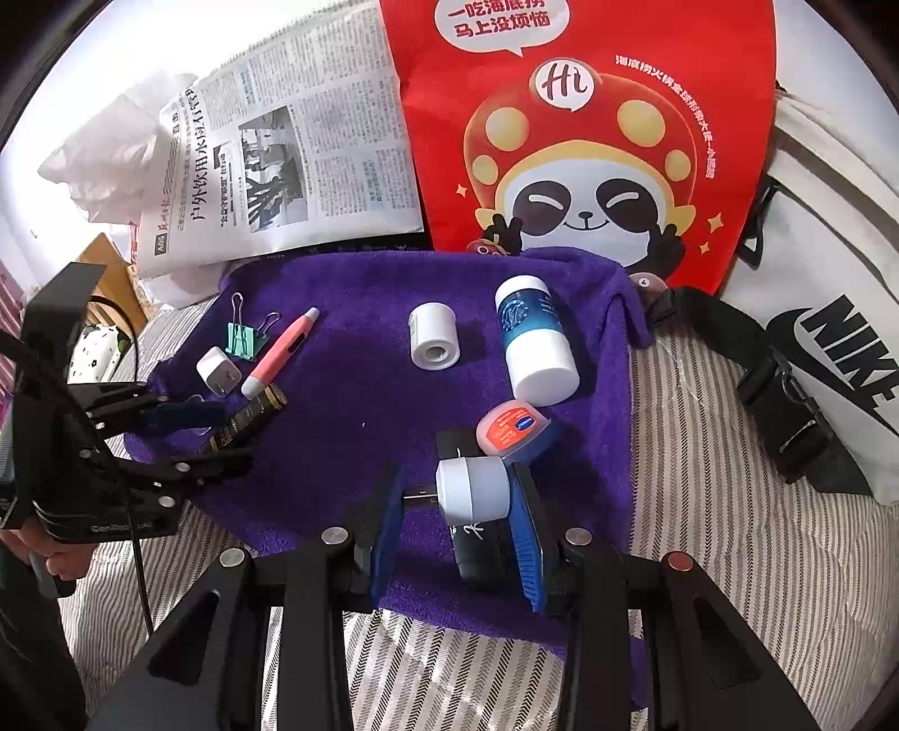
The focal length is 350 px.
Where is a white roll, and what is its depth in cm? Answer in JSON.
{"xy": [432, 335], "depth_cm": 19.4}
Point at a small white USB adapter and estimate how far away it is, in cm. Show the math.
Location: (472, 488)
Edge pixels: (436, 494), (510, 486)
Span in pixels = √((510 - 436)² + (494 - 486)²) = 74 px
Physical span ≈ 2.3 cm
Distance from the camera = focal length × physical span / span in pixels = 350 × 2.3 / 74 = 10.9 cm
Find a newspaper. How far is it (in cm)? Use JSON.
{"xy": [293, 163], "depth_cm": 21.2}
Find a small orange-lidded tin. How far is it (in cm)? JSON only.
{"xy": [514, 427], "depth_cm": 16.2}
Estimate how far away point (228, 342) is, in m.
0.252
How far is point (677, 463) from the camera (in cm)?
16.0
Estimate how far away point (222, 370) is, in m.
0.217
